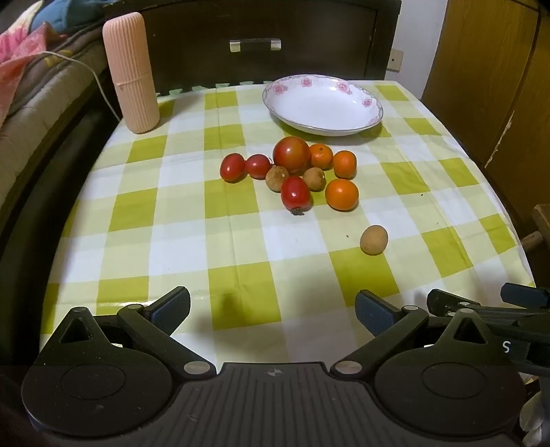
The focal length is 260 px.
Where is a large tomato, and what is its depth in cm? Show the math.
Location: (291, 152)
Edges: (276, 144), (307, 163)
Span in the image = sqrt((307 - 276)^2 + (163 - 144)^2) = 36 px
Physical span ≈ 4.0 cm
Depth = focal length * physical span / span in the image = 260 * 4.0 / 36 = 28.9 cm
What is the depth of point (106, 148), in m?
0.321
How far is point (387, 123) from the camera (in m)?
0.371
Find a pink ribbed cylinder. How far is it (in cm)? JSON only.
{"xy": [124, 37], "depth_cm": 20.8}
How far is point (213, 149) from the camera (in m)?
0.319
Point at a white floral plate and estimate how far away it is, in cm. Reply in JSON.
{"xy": [318, 104], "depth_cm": 38.1}
